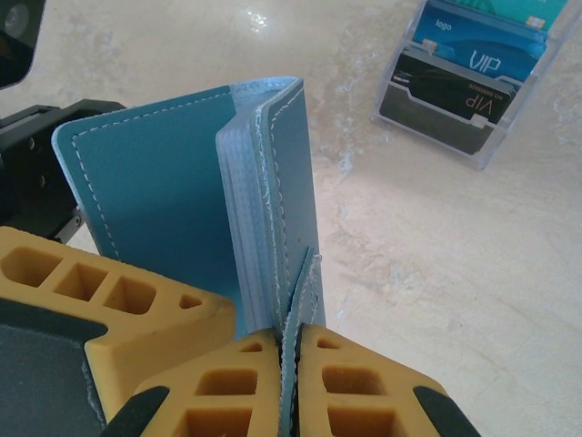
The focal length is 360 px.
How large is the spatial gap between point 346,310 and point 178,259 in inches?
8.59

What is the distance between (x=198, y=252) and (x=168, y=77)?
0.325 meters

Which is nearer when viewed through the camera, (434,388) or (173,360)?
(434,388)

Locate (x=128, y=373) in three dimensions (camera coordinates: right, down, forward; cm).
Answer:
(-3.6, 3.5, 8.0)

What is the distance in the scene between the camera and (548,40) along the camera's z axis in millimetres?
245

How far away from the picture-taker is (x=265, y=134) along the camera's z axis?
76 mm

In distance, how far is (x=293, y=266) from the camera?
0.305 ft

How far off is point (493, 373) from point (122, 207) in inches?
11.62

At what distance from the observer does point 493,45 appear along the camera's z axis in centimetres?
25.9

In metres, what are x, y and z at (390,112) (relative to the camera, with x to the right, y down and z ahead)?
(0.088, -0.089, 0.308)

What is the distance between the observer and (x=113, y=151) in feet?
0.340

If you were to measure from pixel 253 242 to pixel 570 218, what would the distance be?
0.982 ft

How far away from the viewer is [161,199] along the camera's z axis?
0.113m

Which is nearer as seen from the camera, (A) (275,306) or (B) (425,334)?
(A) (275,306)

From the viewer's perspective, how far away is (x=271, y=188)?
0.079 metres

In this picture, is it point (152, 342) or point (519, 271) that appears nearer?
point (152, 342)

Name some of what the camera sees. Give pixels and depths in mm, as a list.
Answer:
- card holder [145,191]: 111 mm

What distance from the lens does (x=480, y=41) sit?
261 mm
